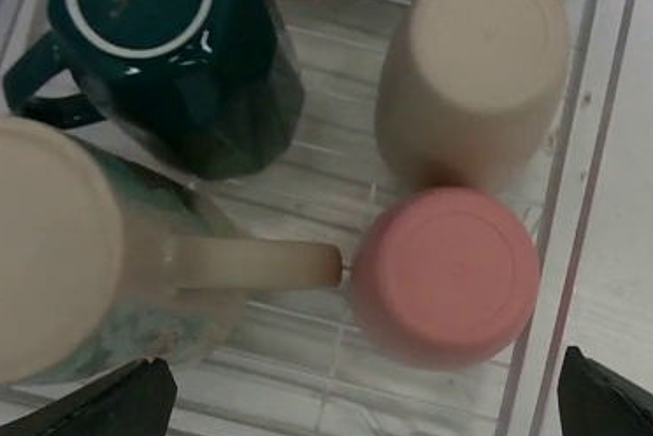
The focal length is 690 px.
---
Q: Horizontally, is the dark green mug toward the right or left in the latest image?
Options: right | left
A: left
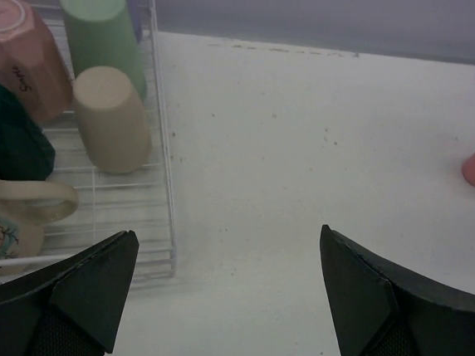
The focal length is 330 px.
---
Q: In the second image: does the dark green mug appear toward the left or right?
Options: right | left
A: left
